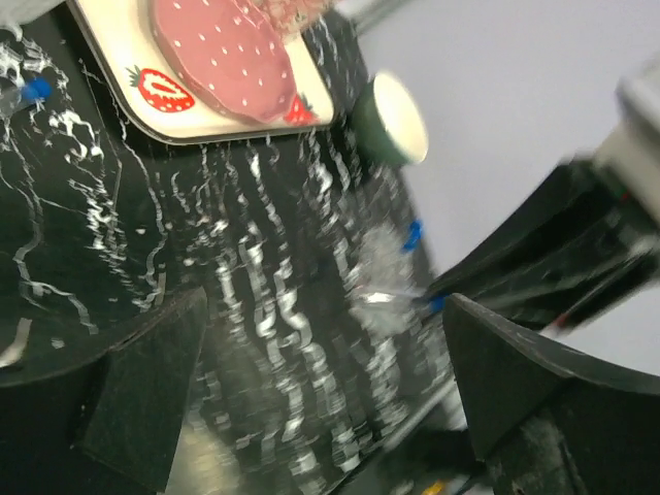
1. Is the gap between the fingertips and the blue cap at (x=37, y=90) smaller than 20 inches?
Yes
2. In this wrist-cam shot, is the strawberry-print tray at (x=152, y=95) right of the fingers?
No
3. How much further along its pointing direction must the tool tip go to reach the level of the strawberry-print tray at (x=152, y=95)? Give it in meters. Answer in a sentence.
In the pointing direction, the distance still to close between the jaws and the strawberry-print tray at (x=152, y=95) is 0.276 meters.
